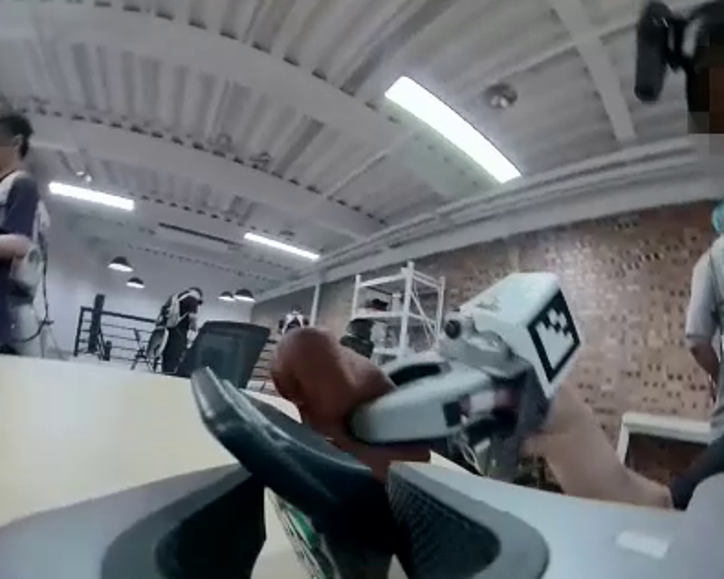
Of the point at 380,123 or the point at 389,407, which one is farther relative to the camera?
the point at 380,123

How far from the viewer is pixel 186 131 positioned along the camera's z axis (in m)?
2.60

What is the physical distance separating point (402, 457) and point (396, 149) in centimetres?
293.7

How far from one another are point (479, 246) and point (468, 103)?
5.403ft

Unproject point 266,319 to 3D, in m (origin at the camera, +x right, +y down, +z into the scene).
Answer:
(-1.806, 0.553, 5.009)

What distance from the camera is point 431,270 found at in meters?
3.78

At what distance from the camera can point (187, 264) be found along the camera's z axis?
4490 mm

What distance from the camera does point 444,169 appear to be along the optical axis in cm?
299.7

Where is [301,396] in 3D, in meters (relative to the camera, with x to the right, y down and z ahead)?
(-0.037, 0.067, 0.162)

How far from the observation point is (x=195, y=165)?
9.524ft

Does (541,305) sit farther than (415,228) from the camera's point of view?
No

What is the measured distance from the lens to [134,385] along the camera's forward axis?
458 millimetres

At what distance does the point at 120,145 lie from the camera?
235.7 cm

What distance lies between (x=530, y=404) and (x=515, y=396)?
1.6cm

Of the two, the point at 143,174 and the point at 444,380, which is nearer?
the point at 444,380

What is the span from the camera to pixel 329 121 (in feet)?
7.43

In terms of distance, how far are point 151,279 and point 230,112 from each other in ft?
12.01
